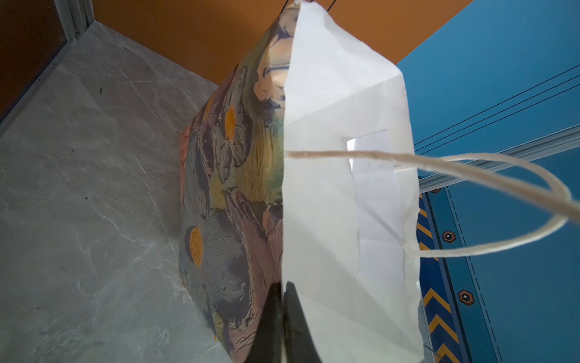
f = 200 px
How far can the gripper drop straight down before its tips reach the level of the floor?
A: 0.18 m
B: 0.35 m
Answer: B: 0.35 m
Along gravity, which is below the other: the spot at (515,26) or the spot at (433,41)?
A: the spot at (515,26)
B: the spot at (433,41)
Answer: B: the spot at (433,41)
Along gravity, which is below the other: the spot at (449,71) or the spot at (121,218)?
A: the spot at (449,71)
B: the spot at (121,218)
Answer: B: the spot at (121,218)
